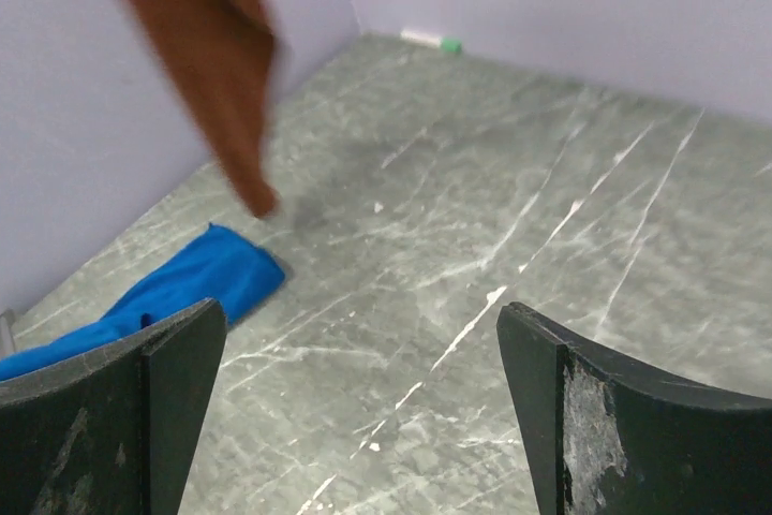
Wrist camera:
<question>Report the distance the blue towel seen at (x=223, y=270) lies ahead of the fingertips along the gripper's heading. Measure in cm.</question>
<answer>Close to 25.2 cm.</answer>
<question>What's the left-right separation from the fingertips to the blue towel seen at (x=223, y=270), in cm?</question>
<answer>Roughly 17.5 cm to the left for the blue towel seen at (x=223, y=270).</answer>
